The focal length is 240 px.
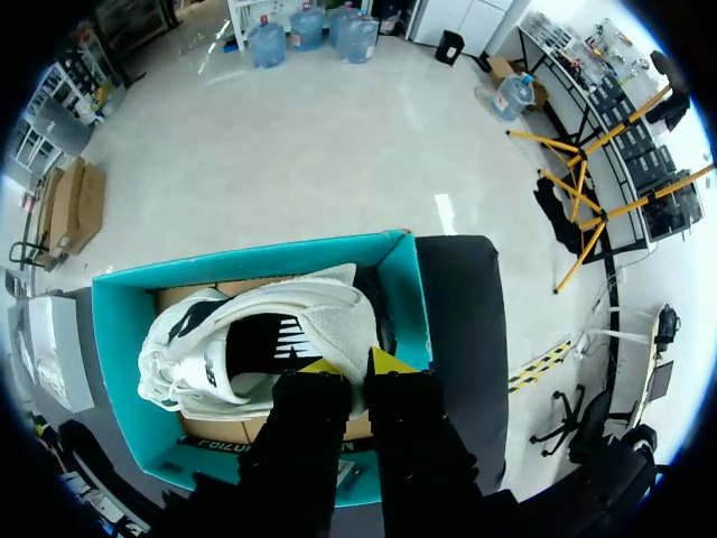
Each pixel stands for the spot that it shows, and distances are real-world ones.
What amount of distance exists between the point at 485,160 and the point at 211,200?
1769mm

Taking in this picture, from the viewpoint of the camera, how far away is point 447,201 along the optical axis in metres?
1.277

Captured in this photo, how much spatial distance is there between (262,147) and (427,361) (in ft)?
4.680

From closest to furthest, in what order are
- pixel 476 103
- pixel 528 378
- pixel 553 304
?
pixel 528 378, pixel 553 304, pixel 476 103

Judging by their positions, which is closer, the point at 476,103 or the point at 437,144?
the point at 437,144

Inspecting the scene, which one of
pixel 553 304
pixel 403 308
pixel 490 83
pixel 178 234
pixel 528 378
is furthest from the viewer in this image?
pixel 490 83

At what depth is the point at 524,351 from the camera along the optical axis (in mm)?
1192

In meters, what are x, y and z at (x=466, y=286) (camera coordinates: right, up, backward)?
(0.180, -0.037, -0.374)

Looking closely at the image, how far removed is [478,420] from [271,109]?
181.7 cm

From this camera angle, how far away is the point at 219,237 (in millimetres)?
1087

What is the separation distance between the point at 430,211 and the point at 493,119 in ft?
3.944

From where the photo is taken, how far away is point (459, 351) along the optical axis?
0.355 metres

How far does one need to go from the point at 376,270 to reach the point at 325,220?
2.881ft

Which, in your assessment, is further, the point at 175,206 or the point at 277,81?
the point at 277,81

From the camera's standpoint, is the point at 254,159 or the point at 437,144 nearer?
the point at 254,159

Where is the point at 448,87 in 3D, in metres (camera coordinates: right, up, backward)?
(0.747, 1.499, -1.500)

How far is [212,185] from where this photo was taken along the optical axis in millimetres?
1126

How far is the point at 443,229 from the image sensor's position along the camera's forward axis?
1.242m

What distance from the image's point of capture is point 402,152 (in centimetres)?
129.7

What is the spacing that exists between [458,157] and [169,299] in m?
1.612

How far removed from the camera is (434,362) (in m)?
0.347

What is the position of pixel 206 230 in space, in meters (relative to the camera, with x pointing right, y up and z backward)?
(-0.834, 0.186, -1.083)

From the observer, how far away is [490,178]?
1.352m
